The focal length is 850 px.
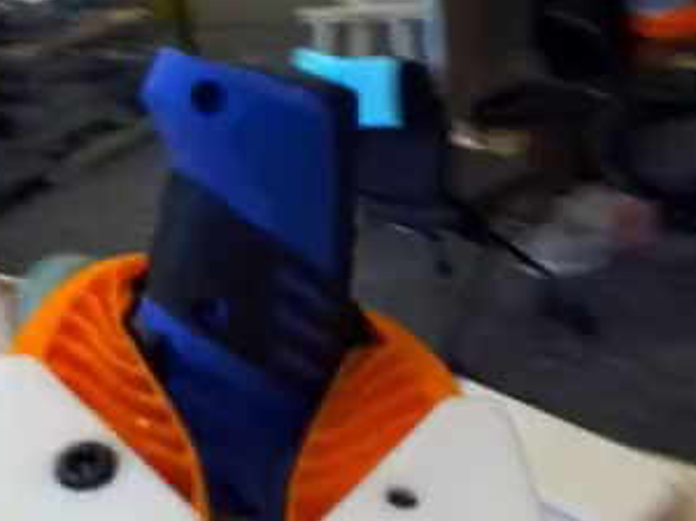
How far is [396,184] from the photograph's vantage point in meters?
2.390

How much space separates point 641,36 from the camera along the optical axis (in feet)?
11.497

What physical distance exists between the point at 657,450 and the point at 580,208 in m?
1.176

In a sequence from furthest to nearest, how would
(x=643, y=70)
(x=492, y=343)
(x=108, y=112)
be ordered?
(x=108, y=112) → (x=643, y=70) → (x=492, y=343)

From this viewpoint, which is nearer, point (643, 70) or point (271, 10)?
point (643, 70)

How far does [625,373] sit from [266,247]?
2377 mm

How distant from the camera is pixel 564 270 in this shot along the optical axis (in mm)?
2933

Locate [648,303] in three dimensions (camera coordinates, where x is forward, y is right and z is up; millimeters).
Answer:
(2709, 893, -128)

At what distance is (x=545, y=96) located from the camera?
10.464ft

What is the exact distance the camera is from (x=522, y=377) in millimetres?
2414

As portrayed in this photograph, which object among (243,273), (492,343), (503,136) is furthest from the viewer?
(503,136)

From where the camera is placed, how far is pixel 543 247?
9.850 feet

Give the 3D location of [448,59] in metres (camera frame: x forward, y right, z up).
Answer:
(3.590, 0.406, 0.836)

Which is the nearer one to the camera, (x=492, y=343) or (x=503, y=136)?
(x=492, y=343)

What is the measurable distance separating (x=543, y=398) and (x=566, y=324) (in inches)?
15.70

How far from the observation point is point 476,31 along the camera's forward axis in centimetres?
362.8

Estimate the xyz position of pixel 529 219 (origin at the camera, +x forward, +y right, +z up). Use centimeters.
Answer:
(294.2, 59.5, 13.8)

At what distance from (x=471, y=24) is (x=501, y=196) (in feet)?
4.676

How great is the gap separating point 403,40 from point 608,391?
1.791 metres

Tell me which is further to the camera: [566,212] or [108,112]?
[108,112]

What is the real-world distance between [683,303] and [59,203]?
2482mm

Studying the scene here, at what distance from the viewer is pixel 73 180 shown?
3890 millimetres

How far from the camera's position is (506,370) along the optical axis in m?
2.443
